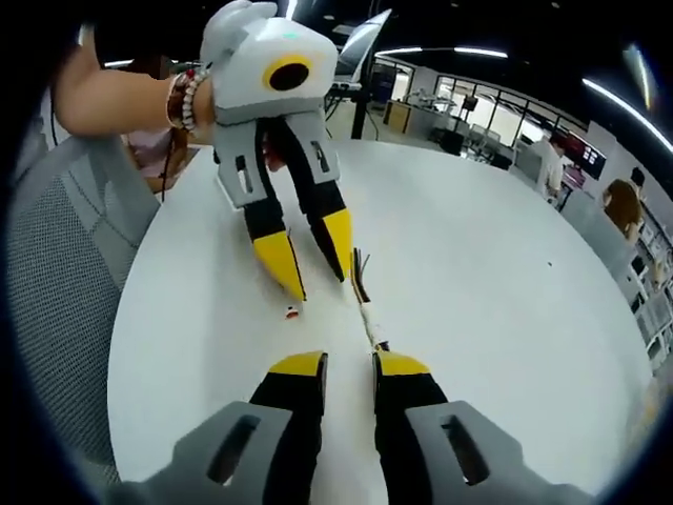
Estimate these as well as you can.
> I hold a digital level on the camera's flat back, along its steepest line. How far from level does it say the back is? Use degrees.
47
